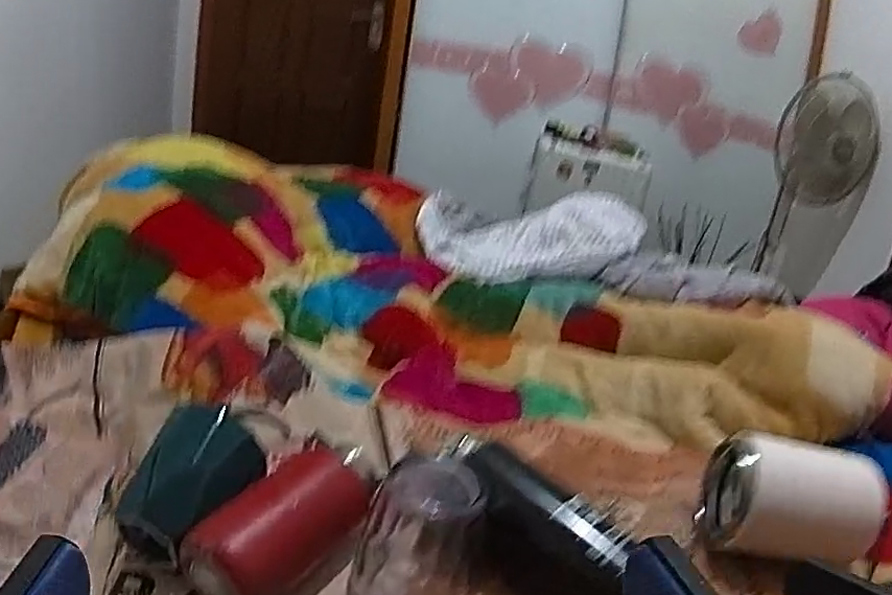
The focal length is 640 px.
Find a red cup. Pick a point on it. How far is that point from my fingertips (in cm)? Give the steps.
Where the fingertips would meet: at (355, 527), depth ≈ 13.1 cm
Red cup: at (278, 536), depth ≈ 33.6 cm
Forward = object depth − fingertip depth = 33.6 − 13.1 = 20.5 cm
Right of the fingertips ≈ -4.2 cm
Down from the fingertips ≈ 6.0 cm
Distance = √(forward² + right² + down²) = √(20.5² + (-4.2)² + 6.0²) = 21.8 cm
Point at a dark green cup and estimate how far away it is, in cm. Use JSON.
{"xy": [189, 474], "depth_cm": 35.6}
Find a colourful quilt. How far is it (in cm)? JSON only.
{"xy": [356, 304], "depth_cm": 88.2}
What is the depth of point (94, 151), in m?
2.120
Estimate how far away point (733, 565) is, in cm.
38.9
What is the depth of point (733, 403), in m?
0.696
